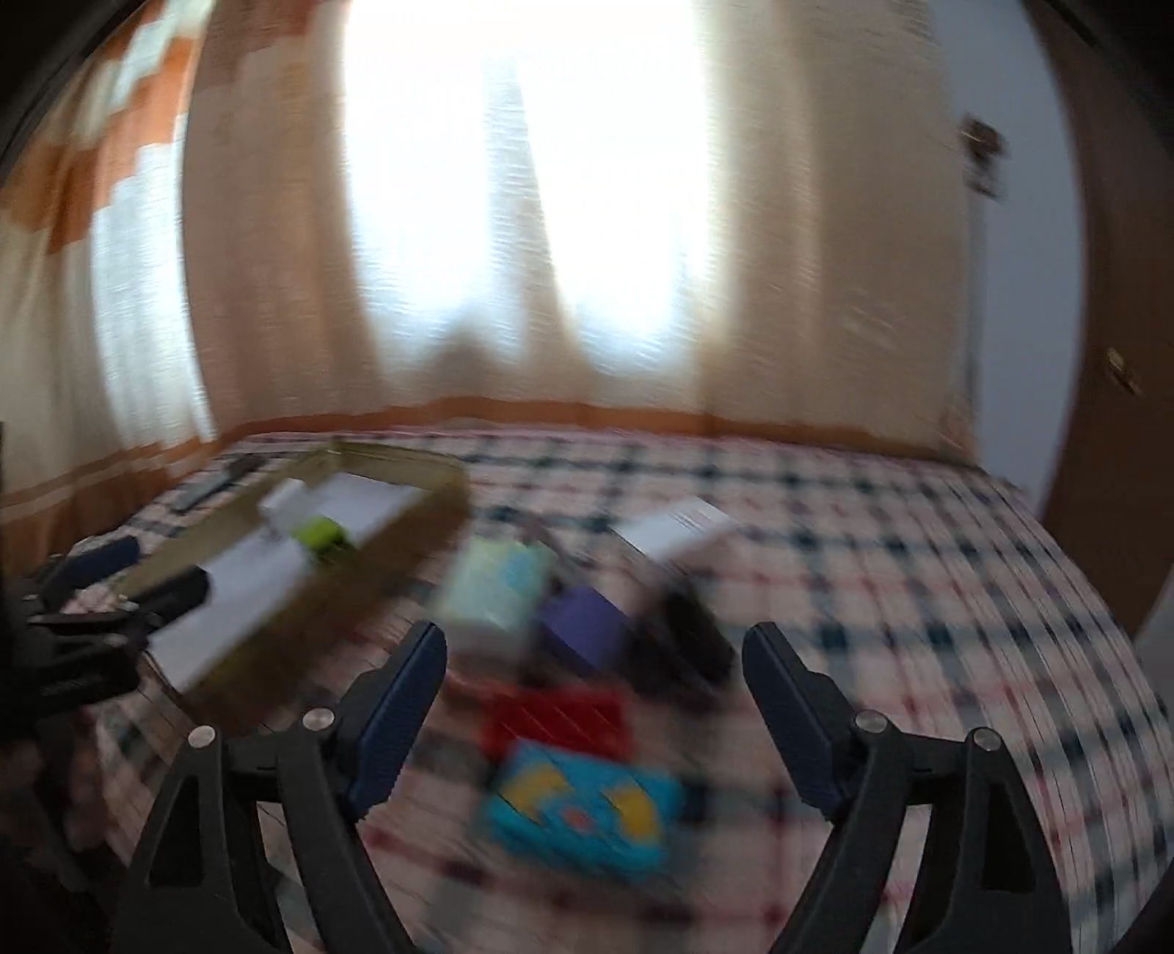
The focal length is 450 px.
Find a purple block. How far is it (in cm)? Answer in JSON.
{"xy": [585, 630], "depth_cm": 22.6}
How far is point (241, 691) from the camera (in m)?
0.170
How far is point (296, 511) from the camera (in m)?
0.350
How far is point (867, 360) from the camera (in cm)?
42.0
